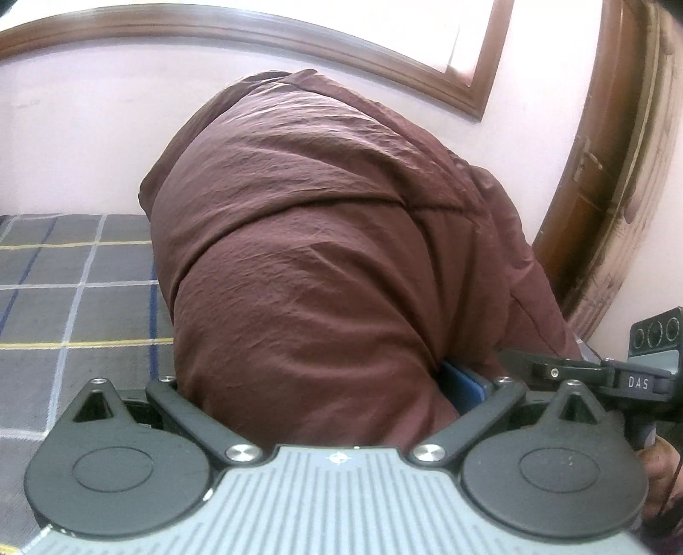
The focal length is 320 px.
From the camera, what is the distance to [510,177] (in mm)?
716

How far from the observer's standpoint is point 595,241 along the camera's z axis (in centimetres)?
101.9

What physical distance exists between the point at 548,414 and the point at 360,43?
54.7cm

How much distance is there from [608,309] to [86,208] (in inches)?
74.49

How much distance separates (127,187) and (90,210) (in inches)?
3.23

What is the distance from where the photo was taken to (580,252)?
107.4cm

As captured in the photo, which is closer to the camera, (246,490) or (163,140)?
(246,490)

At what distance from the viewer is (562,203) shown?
2.845 feet

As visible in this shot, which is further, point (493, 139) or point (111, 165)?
point (493, 139)

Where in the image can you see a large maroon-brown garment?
[320,265]

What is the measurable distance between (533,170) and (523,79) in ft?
0.88

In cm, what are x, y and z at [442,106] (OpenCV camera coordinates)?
(19.8, -36.6, 53.5)

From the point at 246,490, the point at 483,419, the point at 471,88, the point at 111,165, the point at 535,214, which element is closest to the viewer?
the point at 246,490

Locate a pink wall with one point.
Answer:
[85, 128]

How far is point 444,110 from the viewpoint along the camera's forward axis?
0.54m

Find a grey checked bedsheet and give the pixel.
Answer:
[77, 282]

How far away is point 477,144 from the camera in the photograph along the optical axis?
2.034 ft

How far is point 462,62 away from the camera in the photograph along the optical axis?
1.668ft

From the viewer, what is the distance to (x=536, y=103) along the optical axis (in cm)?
61.4

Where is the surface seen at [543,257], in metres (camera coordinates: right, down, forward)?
(0.718, -0.119, 0.975)
